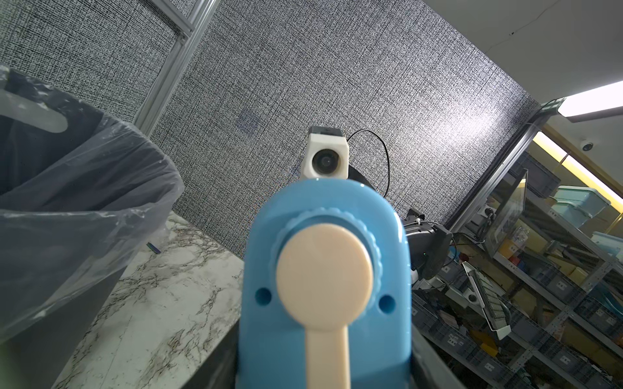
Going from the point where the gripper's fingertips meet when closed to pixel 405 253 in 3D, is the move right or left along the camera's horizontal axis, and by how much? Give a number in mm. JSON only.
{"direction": "right", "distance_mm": 30}

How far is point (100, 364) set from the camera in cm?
29.2

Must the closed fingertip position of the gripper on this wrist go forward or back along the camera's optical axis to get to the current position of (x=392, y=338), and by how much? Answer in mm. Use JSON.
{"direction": "back", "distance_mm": 24}

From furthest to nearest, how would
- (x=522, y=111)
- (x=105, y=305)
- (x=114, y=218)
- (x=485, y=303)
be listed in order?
(x=522, y=111) → (x=485, y=303) → (x=105, y=305) → (x=114, y=218)

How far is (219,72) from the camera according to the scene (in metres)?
0.67

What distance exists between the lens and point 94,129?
237 mm

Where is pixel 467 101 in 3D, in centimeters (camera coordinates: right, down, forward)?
(45.1, -27.7, 66.0)

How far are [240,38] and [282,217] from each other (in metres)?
0.77

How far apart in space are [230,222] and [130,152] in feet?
1.71

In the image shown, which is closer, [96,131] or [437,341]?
[96,131]

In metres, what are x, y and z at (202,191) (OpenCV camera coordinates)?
(-0.385, -0.023, 0.724)

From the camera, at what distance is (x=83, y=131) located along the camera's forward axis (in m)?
0.23

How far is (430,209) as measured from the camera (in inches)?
28.10

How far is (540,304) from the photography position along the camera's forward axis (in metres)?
1.74

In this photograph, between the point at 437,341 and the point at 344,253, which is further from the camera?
the point at 437,341

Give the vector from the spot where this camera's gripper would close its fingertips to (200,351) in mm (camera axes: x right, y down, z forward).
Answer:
(-210, 203, 290)

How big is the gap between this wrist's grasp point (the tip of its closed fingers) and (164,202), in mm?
159

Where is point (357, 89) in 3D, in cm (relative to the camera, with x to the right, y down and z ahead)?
(12.0, -31.2, 66.5)

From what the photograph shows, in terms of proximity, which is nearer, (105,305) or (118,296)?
(105,305)

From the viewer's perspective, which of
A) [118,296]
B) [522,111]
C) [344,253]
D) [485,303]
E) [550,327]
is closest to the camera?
[344,253]

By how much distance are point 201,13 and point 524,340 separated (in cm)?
263.4

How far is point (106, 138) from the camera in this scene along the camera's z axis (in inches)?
9.39

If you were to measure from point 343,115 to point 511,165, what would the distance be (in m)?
0.53

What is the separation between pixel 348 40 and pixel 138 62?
57.8 cm

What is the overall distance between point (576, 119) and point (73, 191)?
0.96 meters

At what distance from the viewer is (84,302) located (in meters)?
0.18

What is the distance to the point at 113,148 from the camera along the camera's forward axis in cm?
23.9
